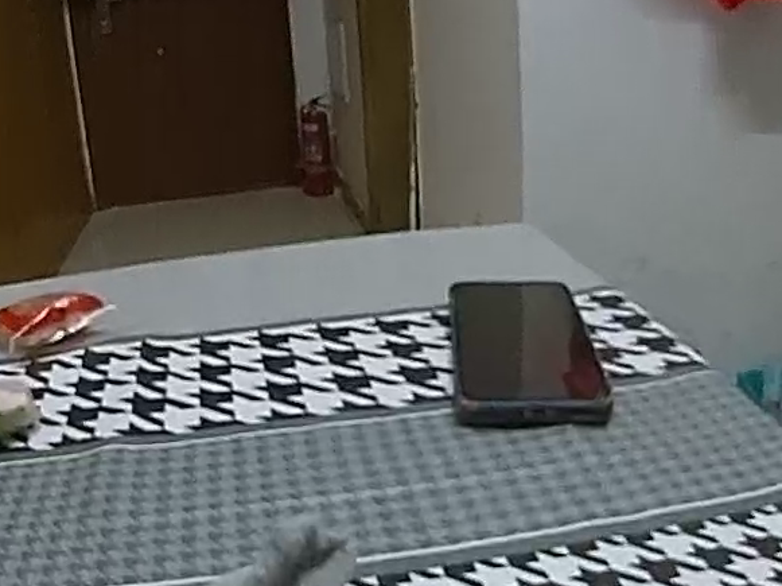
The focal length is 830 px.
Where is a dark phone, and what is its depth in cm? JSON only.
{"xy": [528, 361], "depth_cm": 41.4}
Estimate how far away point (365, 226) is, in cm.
322.3
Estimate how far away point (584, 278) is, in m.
0.544
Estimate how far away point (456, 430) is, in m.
0.384
